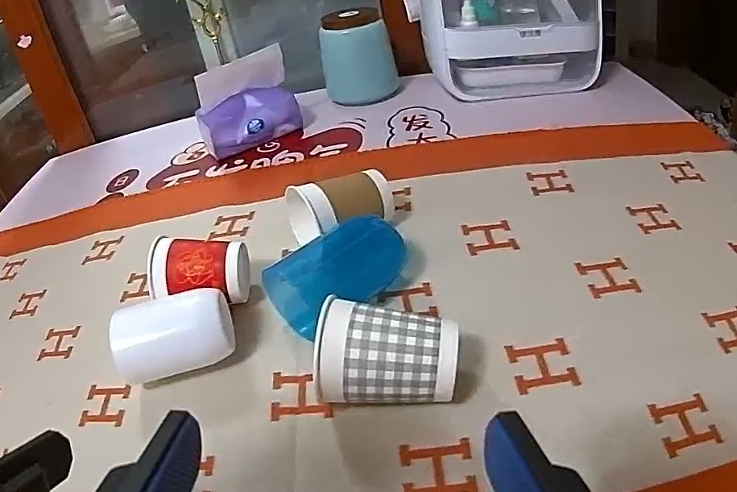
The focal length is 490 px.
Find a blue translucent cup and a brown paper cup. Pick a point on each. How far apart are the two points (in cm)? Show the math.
Blue translucent cup: at (336, 275), depth ≈ 36.0 cm
Brown paper cup: at (338, 202), depth ≈ 42.2 cm
Gap across the image ≈ 6.4 cm
Depth gap = 42.2 − 36.0 = 6.2 cm
Straight-line distance = √(gap across the image² + depth gap²) = √(6.4² + 6.2²) = 8.9 cm
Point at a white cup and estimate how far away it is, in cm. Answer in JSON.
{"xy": [172, 335], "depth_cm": 35.3}
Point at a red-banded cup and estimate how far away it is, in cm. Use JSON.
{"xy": [200, 268], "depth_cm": 39.6}
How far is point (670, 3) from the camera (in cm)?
227.7
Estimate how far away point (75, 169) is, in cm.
78.1
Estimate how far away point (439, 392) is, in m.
0.296
